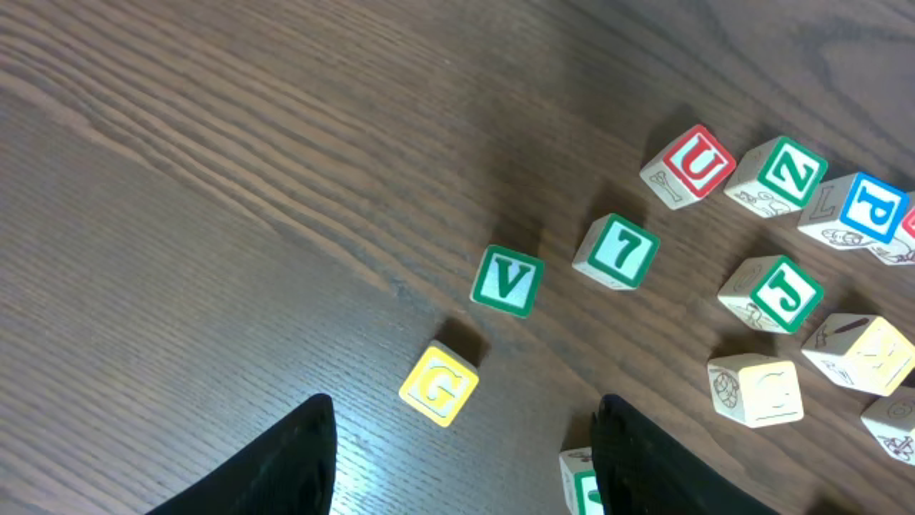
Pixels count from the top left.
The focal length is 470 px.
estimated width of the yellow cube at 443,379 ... 30 millimeters
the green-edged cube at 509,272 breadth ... 31 millimeters
